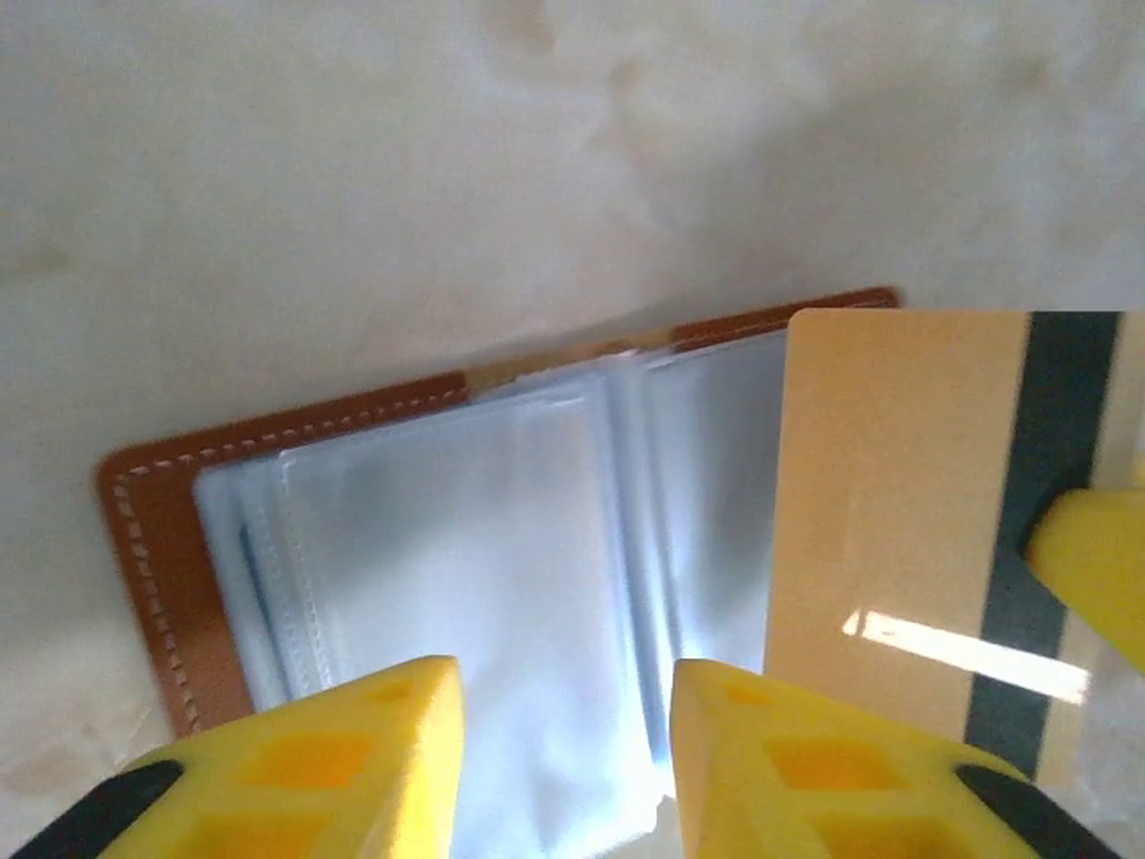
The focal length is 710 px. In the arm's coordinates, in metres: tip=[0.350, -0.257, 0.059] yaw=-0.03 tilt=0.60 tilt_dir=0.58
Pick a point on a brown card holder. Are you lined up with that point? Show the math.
Brown card holder: at (145, 482)
Spot straight below the gripper: (472, 611)
Gap right in the picture ≈ -0.048 m
Gap up in the picture ≈ 0.026 m
Picture right, in the arm's axes = (cos(yaw), sin(yaw)) = (cos(-0.03), sin(-0.03)) = (1.000, -0.030)
Picture up, in the arm's axes = (-sin(yaw), cos(yaw)) = (0.030, 1.000)
Move = gap right × picture right + gap up × picture up = -0.048 × (1.000, -0.030) + 0.026 × (0.030, 1.000) = (-0.047, 0.027) m
Target = tip + move = (0.350, -0.257) + (-0.047, 0.027) = (0.303, -0.230) m
Distance to move = √((-0.047)² + 0.027²) = 0.054 m
Lined up (within 0.02 m)? 0.054 ≥ 0.02, so no
